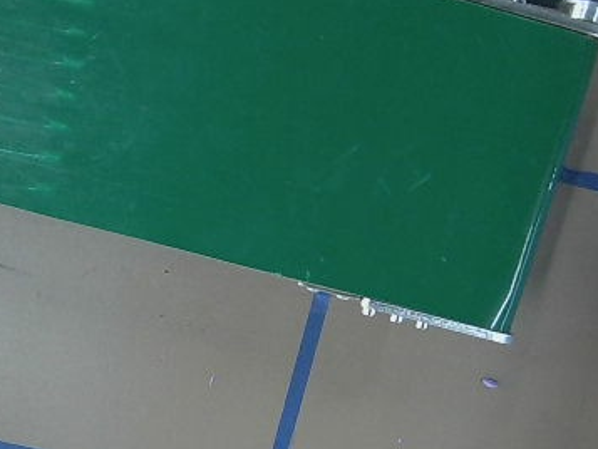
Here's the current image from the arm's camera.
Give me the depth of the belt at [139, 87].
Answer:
37.3 cm
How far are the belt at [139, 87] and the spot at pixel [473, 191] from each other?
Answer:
17.0 cm
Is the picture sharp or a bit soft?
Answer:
A bit soft and grainy
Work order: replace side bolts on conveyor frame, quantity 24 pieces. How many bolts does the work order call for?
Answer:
24 pieces
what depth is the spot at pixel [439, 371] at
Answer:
47.0 cm
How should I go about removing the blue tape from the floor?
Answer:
Lift one end and peel slowly
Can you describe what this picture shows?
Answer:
A shiny green surface, like a conveyor belt, with metal hardware along its edge, sits above a brown floor marked with blue tape.
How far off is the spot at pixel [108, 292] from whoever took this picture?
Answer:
44.9 cm
